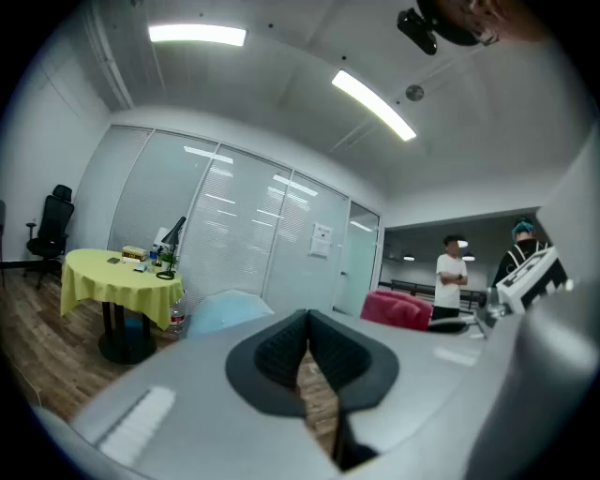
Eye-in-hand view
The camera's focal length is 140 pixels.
i need the depth for the point at (322, 252) 2.35 metres
Depth check: is the point at (326, 154) in front of the point at (190, 312) from the camera's point of view? no
How far away does the point at (357, 232) sit from the point where this was shot? 2.83 metres
How far off is the point at (238, 232) from whoever took this picture? 1.78 metres
Which is further into the scene, the point at (430, 257) or the point at (422, 144)? the point at (430, 257)
Measure how far the point at (190, 312) and the point at (326, 154) are from each other. 3.39 metres
